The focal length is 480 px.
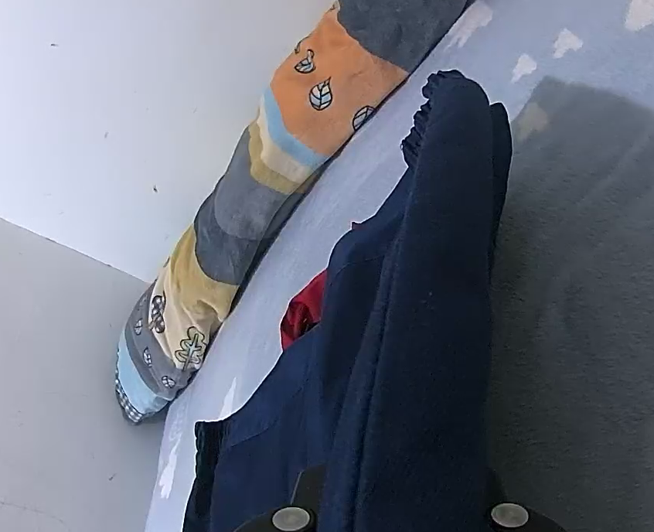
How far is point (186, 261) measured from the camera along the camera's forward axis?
32.87 inches

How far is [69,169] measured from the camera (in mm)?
1230

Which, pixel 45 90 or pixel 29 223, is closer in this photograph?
pixel 45 90

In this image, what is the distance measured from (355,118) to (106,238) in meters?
1.080

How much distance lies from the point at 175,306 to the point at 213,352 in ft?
0.383

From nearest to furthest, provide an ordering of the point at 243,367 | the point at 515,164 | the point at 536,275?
the point at 536,275 → the point at 515,164 → the point at 243,367

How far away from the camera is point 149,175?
1.253m

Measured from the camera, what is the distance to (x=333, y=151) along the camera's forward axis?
649 millimetres

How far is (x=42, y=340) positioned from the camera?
1.135 metres

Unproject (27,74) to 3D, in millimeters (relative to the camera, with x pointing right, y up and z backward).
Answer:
(-828, 528, -1036)

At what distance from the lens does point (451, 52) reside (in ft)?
1.511

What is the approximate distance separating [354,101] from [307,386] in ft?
1.221

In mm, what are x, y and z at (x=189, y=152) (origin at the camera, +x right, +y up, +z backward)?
(-371, 302, -1212)

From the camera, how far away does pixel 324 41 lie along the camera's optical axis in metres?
0.583

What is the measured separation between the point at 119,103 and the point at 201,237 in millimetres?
598

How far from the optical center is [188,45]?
3.374 ft

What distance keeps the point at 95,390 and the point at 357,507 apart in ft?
4.142

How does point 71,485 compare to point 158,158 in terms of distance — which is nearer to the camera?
point 71,485

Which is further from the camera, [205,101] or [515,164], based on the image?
[205,101]

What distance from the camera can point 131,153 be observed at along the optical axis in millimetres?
1207

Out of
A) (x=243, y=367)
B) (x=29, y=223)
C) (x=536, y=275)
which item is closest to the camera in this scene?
(x=536, y=275)

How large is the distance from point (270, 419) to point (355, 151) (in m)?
0.346

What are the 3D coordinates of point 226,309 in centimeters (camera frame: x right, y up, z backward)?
(-18.3, -7.7, -85.5)
